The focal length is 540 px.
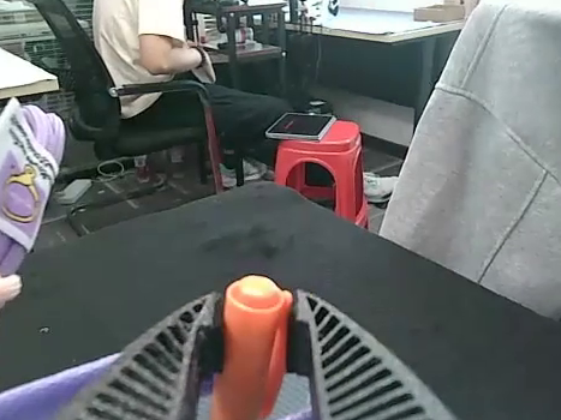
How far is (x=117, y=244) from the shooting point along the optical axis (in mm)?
571

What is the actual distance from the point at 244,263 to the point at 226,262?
1.8 centimetres

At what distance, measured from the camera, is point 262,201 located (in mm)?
641

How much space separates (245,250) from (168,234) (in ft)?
0.303

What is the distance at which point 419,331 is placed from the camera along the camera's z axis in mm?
438

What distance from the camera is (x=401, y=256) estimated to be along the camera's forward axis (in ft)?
1.742

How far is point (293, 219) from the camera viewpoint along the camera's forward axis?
0.601 meters

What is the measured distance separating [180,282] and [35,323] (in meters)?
0.125

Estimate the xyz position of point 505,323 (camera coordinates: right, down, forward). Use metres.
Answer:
(0.183, 0.093, 0.443)

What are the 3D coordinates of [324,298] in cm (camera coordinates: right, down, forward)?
(3.9, 7.8, 47.8)

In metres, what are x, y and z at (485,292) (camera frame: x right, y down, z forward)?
(0.181, 0.073, 0.478)

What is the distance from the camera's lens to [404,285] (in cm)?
49.1

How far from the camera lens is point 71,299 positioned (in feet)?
1.611

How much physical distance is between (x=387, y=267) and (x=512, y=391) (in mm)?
165

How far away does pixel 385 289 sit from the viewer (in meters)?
0.486

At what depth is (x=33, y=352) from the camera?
17.04 inches

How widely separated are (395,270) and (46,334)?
0.311m
